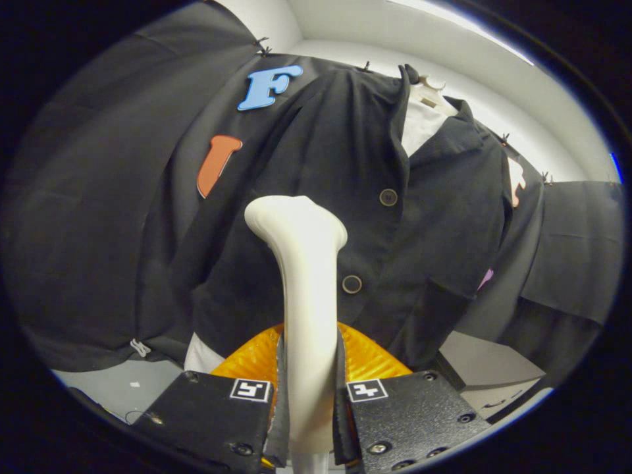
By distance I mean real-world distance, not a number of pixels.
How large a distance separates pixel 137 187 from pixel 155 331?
833mm

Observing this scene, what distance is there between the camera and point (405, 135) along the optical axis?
257 mm

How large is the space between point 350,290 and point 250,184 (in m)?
0.18

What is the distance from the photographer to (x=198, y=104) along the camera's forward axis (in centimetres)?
61.6

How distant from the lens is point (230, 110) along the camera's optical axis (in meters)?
0.71

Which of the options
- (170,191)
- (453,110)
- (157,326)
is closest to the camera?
(453,110)

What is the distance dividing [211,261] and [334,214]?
17.1 cm

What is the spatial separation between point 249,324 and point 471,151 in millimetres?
418

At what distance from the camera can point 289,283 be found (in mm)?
127

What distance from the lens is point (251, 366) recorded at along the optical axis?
8.3 cm

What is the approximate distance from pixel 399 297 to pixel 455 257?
0.10m

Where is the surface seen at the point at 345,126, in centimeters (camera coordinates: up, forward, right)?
(16.5, 24.5, 3.9)

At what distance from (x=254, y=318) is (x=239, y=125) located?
0.84m

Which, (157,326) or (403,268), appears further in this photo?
(157,326)

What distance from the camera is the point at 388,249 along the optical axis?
0.751 feet

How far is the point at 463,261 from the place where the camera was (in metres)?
0.24

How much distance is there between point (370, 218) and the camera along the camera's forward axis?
0.771 feet

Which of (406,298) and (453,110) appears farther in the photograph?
(453,110)

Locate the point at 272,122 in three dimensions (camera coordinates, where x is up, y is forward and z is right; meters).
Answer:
(0.186, 0.262, -0.060)

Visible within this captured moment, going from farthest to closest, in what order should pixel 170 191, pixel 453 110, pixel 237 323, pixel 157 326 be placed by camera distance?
1. pixel 157 326
2. pixel 170 191
3. pixel 453 110
4. pixel 237 323

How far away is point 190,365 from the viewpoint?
0.22m

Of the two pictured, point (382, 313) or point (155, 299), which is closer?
point (382, 313)

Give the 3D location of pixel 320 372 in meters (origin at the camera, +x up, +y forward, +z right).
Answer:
(-0.082, 0.094, 0.003)
